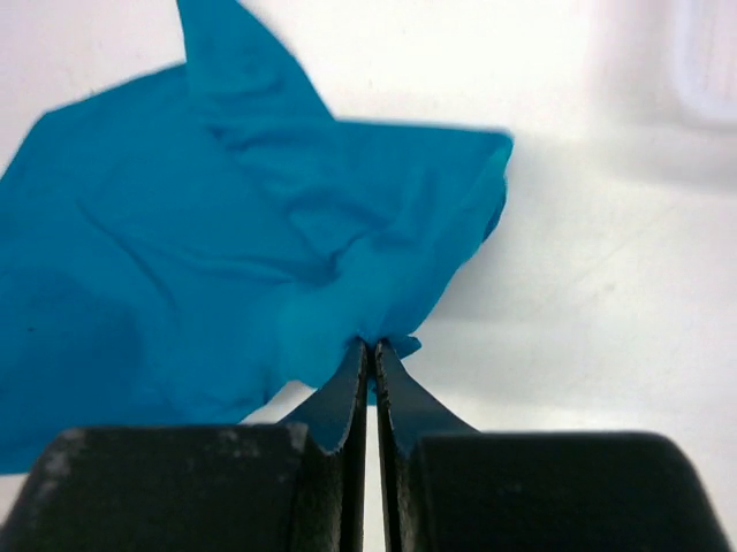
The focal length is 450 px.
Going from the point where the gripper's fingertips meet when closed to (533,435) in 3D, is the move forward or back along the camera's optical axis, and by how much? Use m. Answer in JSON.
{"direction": "back", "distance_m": 0.115}

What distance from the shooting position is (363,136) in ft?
1.359

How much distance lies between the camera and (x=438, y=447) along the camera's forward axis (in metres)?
0.034

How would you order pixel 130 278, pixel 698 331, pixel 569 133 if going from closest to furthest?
pixel 698 331
pixel 569 133
pixel 130 278

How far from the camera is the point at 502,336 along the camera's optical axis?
1.270ft

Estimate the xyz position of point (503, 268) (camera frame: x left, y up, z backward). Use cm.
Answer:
(-10.9, 1.3, -39.0)

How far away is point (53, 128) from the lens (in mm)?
517

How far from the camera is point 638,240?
366mm

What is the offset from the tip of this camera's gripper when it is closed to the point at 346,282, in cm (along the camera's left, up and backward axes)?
(2.5, 1.9, -23.5)

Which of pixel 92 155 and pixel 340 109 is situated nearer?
pixel 340 109

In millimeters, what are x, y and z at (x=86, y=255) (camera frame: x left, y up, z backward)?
(319, 30, -493)

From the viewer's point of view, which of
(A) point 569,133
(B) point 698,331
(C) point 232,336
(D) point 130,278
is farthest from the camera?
(D) point 130,278

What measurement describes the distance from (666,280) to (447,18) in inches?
11.81

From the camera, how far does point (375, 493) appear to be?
0.303 feet

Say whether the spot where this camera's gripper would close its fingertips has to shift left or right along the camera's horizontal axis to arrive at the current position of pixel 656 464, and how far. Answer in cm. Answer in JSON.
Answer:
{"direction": "right", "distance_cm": 2.2}

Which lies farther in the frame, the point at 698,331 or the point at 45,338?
the point at 45,338

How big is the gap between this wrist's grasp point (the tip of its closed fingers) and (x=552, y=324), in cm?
27.2

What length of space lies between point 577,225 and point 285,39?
0.338 metres

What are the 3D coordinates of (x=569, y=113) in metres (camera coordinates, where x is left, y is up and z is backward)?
(-0.164, 0.146, -0.385)

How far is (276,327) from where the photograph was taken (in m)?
0.413

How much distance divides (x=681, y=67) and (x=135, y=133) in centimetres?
52.9

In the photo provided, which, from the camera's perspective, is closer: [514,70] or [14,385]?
[514,70]

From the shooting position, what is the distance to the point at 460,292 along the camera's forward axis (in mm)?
398

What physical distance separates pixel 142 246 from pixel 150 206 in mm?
44

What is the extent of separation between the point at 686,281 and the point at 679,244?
30 mm

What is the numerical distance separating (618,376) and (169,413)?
1.331ft

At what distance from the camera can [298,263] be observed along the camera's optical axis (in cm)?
42.2
